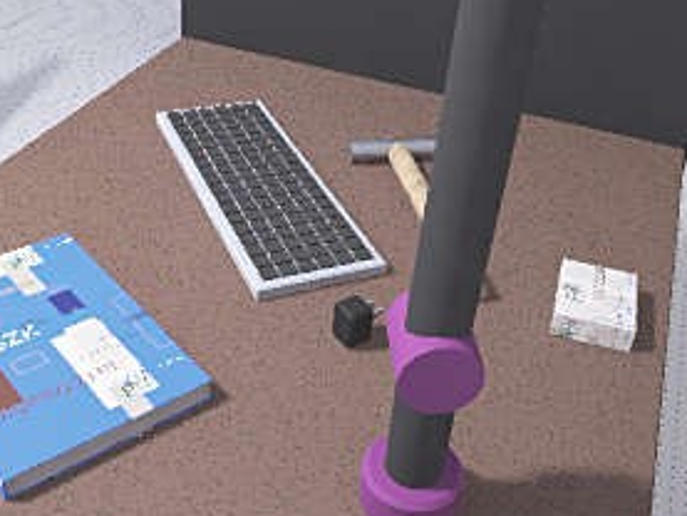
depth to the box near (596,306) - 81.7 centimetres.
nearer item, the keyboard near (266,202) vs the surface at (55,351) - The surface at (55,351).
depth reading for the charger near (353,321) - 76.4 centimetres.
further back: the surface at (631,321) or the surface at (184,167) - The surface at (184,167).
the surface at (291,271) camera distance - 84.1 centimetres.
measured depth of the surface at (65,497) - 64.2 centimetres.
